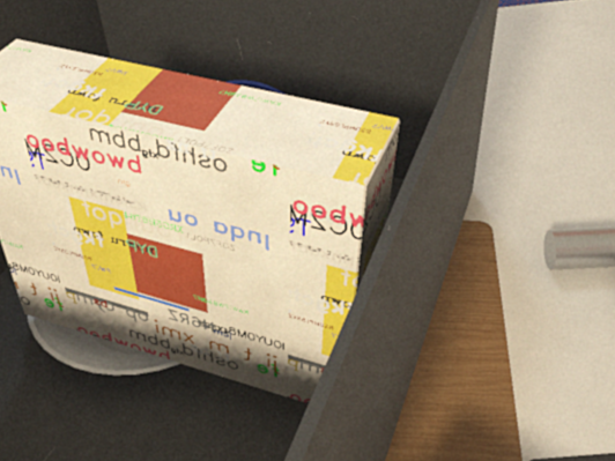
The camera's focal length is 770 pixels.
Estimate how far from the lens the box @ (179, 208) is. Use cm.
35.7 cm.
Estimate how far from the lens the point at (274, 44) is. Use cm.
56.2 cm.
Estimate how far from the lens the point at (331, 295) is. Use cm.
35.8 cm.
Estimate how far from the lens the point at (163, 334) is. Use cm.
42.5 cm.
